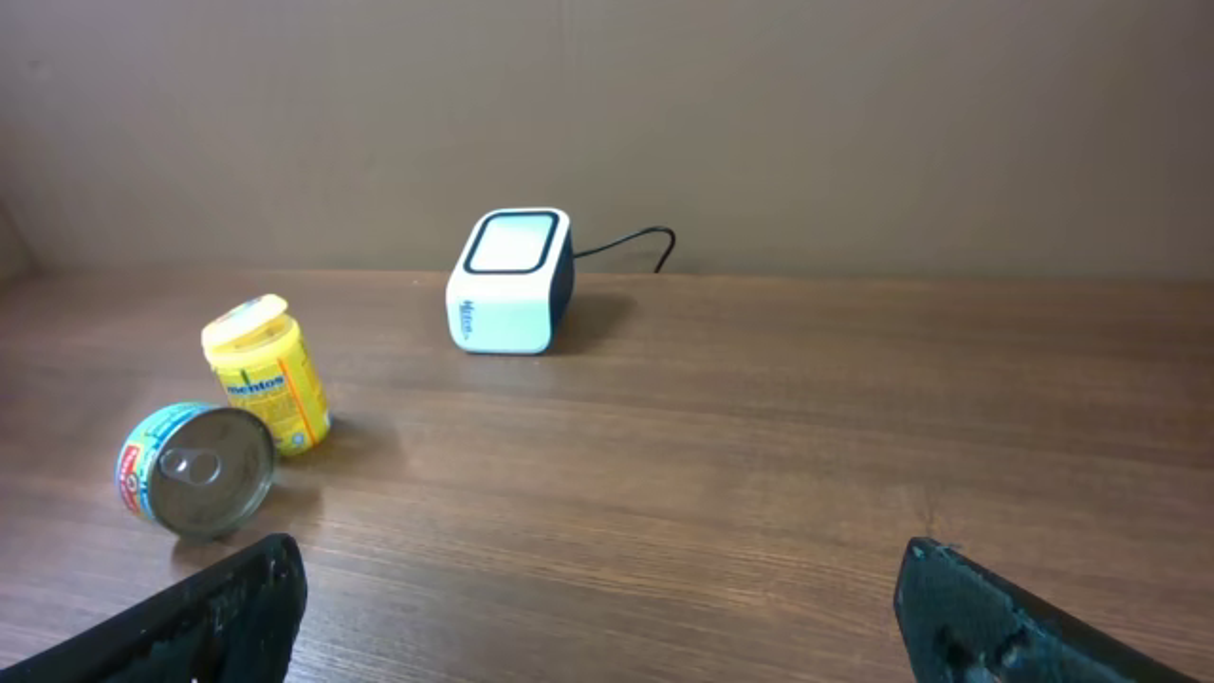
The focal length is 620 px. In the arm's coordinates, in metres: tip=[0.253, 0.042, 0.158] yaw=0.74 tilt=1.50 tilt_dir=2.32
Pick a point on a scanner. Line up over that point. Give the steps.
Scanner: pixel (513, 281)
Going straight down, the gripper lands: below the picture
Gap right in the picture ≈ -0.085 m
Gap up in the picture ≈ 0.392 m
Picture right, in the arm's axes = (cos(yaw), sin(yaw)) = (cos(0.74), sin(0.74)) = (0.738, 0.674)
Picture up, in the arm's axes = (-sin(yaw), cos(yaw)) = (-0.674, 0.738)
Move = gap right × picture right + gap up × picture up = -0.085 × (0.738, 0.674) + 0.392 × (-0.674, 0.738) = (-0.327, 0.232) m
New position = tip + move = (0.253, 0.042) + (-0.327, 0.232) = (-0.074, 0.274) m
Length of the move = √((-0.327)² + 0.232²) = 0.401 m
Lined up already (within 0.02 m)? 0.401 ≥ 0.02, so no
